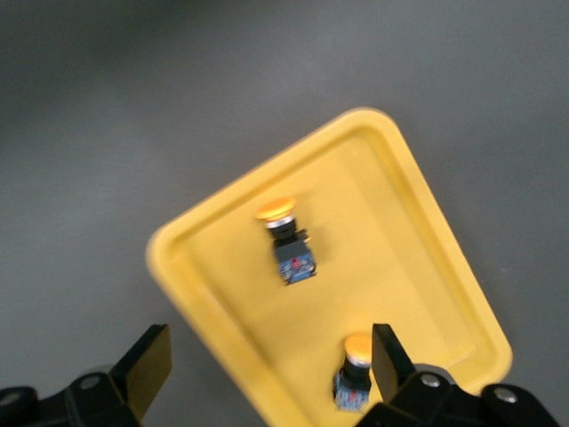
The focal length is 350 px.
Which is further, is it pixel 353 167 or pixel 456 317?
pixel 456 317

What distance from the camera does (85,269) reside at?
1.172 ft

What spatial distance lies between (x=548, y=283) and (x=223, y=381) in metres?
0.38

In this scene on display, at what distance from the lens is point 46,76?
31.6cm

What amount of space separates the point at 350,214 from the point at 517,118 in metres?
0.19

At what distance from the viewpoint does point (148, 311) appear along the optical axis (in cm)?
37.1

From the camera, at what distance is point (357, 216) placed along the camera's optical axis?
35.4 cm

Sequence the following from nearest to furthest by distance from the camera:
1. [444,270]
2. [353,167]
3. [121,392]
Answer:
[121,392] → [353,167] → [444,270]

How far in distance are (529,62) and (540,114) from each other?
51 mm

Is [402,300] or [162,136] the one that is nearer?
[162,136]

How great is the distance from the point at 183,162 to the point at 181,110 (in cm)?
4.9

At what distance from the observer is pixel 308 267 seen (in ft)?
1.09

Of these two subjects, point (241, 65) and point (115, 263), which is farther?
point (115, 263)

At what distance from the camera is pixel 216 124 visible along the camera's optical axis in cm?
33.0

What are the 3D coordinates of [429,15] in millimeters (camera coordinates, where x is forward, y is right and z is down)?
(316, 133, -185)

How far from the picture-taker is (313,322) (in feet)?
1.24

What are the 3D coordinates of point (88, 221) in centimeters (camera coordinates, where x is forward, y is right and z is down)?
(34.7, -20.1, 0.6)

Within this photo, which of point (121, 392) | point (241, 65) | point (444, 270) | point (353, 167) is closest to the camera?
point (121, 392)

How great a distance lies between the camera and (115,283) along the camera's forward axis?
36.2 centimetres

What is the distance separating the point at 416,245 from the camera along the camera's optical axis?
0.36m

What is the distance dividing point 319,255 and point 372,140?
0.13 meters

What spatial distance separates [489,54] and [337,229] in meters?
0.22

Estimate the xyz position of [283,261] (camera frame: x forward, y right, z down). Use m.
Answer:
(0.329, -0.004, 0.044)
